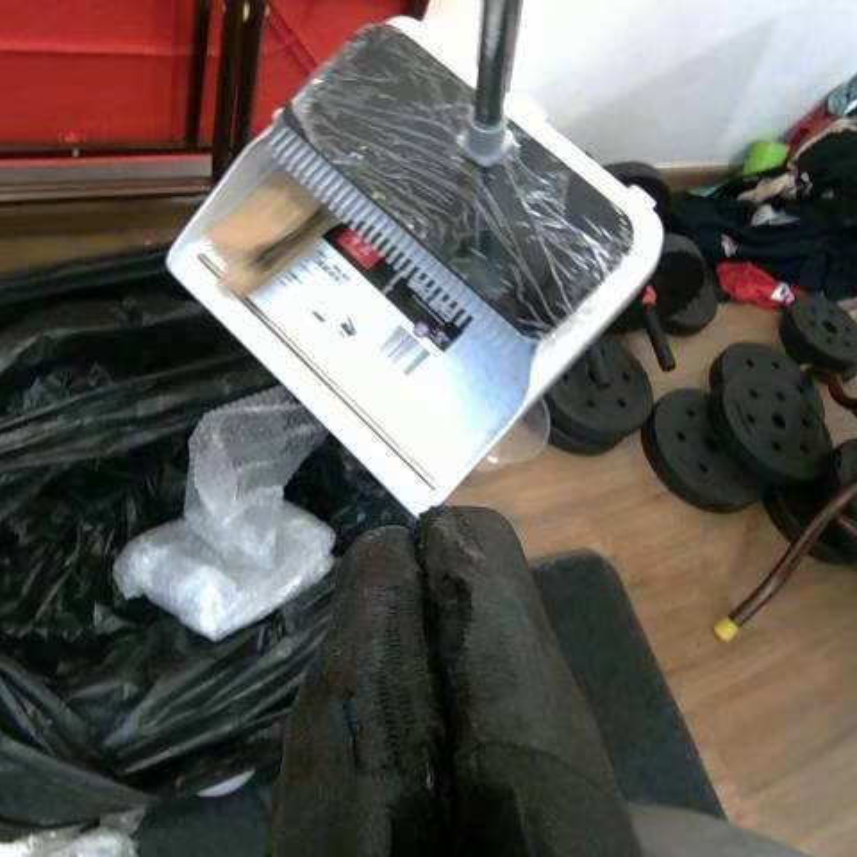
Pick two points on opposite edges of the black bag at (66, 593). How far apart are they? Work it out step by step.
True size ≈ 41.1 cm
Edges: (5, 293), (111, 811)
Apparent size = √((111 - 5)² + (811 - 293)²) = 529 px
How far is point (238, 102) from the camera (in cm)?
77.1
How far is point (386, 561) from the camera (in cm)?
8.5
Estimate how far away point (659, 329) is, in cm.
110.4
